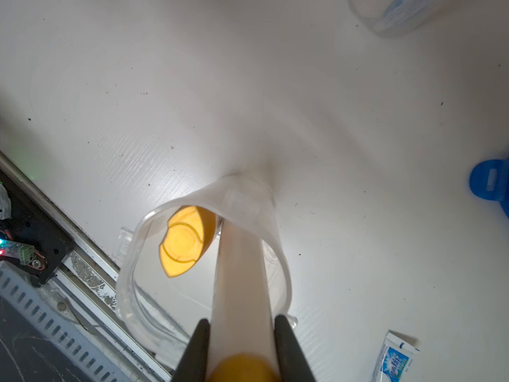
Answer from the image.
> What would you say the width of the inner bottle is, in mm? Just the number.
24
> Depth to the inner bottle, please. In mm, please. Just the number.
129
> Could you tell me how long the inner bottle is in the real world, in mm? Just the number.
38
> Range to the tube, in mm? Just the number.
256
